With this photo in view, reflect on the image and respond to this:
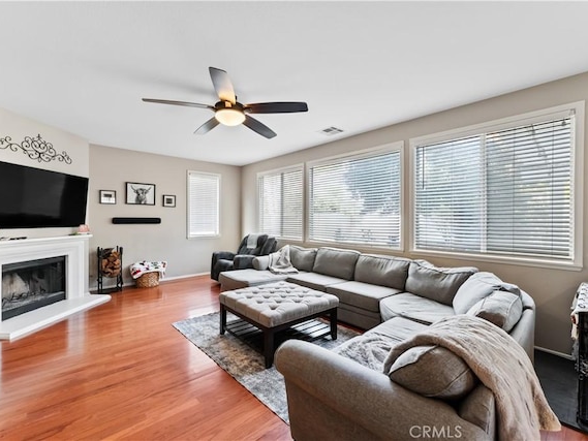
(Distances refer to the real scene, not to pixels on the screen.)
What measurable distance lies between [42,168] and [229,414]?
13.2ft

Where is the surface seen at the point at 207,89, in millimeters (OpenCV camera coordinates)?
(-874, -1310, 2666)

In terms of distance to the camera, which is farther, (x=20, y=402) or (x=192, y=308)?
(x=192, y=308)

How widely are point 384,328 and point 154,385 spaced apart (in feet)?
6.16

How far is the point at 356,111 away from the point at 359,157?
104 centimetres

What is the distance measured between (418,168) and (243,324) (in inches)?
117

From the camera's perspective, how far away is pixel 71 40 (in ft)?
6.21

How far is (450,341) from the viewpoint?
1038 mm

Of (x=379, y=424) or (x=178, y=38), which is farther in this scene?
(x=178, y=38)

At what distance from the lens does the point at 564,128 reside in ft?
8.54

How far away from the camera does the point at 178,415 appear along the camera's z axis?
177 centimetres

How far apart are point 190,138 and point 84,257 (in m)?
2.55

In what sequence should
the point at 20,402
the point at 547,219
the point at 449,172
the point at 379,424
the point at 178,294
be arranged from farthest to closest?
1. the point at 178,294
2. the point at 449,172
3. the point at 547,219
4. the point at 20,402
5. the point at 379,424

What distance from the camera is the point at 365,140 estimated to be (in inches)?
164

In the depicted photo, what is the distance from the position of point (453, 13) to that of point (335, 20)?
2.42 feet

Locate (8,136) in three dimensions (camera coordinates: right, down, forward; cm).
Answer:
(-348, -102, 316)

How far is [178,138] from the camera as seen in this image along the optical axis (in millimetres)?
4284

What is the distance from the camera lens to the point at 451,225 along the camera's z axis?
10.9 ft

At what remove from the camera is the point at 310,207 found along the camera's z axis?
5072 millimetres

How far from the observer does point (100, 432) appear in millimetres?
1607

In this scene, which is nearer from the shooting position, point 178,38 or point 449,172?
point 178,38

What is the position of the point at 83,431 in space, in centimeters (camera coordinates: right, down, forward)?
(-130, 129, 161)

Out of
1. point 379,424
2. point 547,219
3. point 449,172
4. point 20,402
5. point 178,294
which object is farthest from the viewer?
point 178,294
